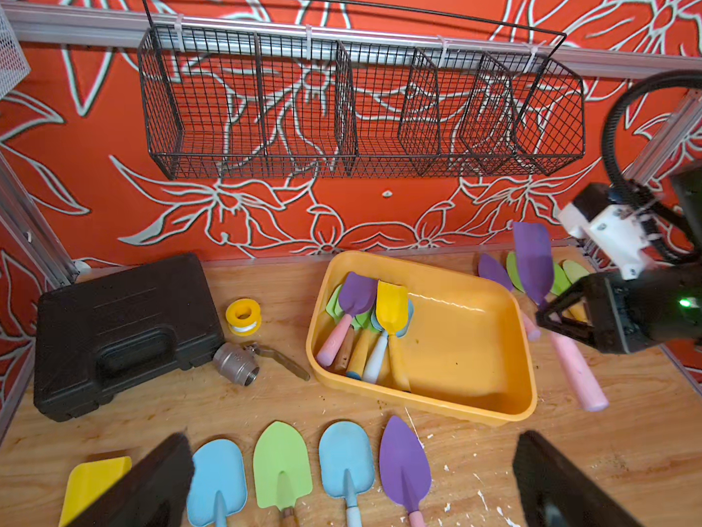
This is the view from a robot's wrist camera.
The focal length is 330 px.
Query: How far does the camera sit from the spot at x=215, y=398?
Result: Relative to the camera, the spot at x=215, y=398 sits at a depth of 20.0 inches.
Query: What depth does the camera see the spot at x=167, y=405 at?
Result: Looking through the camera, the spot at x=167, y=405 is about 19.4 inches away.
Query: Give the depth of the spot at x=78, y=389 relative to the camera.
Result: The distance from the camera to the spot at x=78, y=389 is 17.0 inches.
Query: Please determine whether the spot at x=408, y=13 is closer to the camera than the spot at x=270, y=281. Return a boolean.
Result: true
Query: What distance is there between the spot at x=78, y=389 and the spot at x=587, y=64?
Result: Going straight from the spot at x=78, y=389 to the spot at x=587, y=64 covers 34.8 inches.
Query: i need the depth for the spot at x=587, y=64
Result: The range from the camera to the spot at x=587, y=64 is 21.5 inches.
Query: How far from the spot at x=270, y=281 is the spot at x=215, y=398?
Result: Measured point to point, the spot at x=215, y=398 and the spot at x=270, y=281 are 9.0 inches apart.
